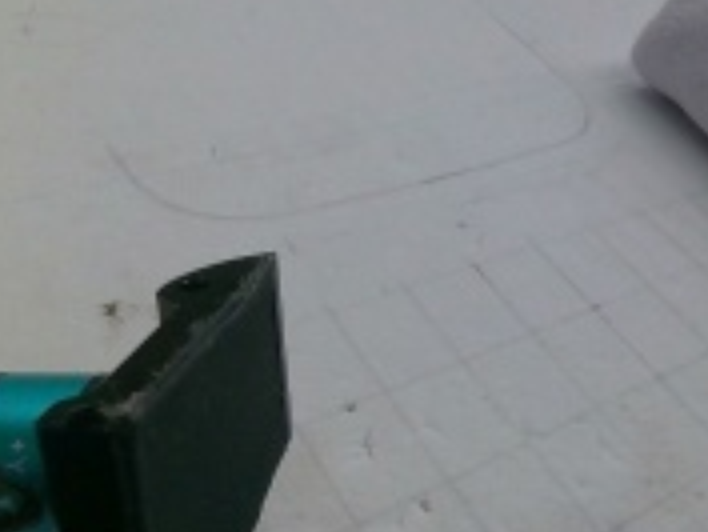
Find the depth of the point at <694, 402>. (Unit: m) Tell me briefly.
Depth: 0.184m.
What distance separates the point at <694, 402> from the point at <226, 82>? (Unit: m) Tell me briefly.
About 0.152m.
Calculate the distance from the point at <198, 170> to the point at <6, 170>. (Unit: m) Tell me briefly.
Approximately 0.042m.
Which is nearer to the camera, would you say: the point at <390, 486> or the point at <702, 126>? Tell me briefly.
That's the point at <390, 486>.
Could you estimate how far the point at <566, 470> is from the camera? (Unit: m) Tell me briefly.
0.167m, roughly.
